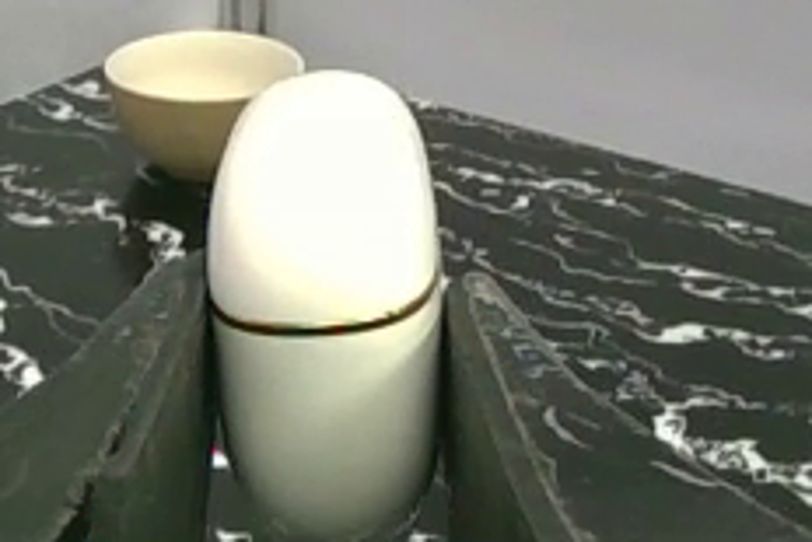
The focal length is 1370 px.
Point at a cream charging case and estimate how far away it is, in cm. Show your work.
Location: (323, 274)
Endpoints: (214, 320), (438, 300)
Size in pixels = √((438 − 214)² + (320 − 300)²) = 225 px
Real size ≈ 2.1 cm
Depth = focal length × real size ÷ size in pixels = 1370 × 2.1 ÷ 225 = 12.8 cm
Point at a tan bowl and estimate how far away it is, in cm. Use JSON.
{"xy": [183, 85], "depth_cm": 81.6}
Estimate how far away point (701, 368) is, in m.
0.625
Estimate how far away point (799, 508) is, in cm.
53.2
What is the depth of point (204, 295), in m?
0.133
